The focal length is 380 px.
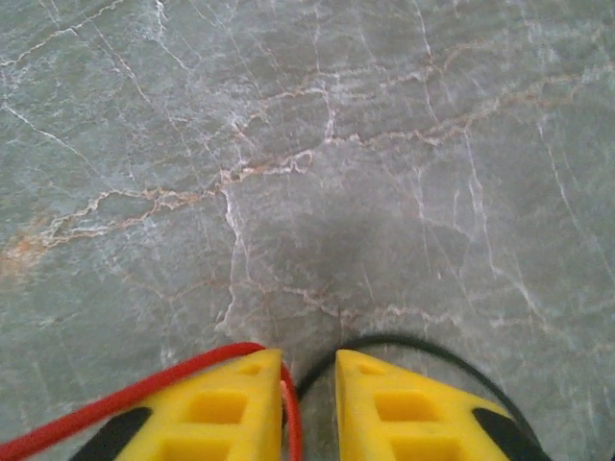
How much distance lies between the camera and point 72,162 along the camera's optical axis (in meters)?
0.109

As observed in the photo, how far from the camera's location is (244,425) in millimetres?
59

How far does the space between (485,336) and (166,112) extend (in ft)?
0.364

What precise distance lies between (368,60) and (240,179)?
5.1cm

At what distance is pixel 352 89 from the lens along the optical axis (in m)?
0.109

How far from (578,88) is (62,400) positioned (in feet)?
0.562

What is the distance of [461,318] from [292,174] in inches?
2.44

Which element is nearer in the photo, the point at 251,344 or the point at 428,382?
the point at 428,382

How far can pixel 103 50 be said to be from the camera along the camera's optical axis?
112mm

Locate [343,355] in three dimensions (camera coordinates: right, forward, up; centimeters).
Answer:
(0.7, 8.6, -3.0)

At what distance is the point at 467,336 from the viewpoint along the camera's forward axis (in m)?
0.103

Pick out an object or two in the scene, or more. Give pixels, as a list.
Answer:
- black cable [412, 344]

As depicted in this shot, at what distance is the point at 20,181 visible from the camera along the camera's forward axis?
0.109 meters

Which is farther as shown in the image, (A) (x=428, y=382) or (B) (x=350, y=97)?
(B) (x=350, y=97)

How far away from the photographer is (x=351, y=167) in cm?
10.7

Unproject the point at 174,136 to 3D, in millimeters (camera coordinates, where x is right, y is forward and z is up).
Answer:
(-40, 109, 26)

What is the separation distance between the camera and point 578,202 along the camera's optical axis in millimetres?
105
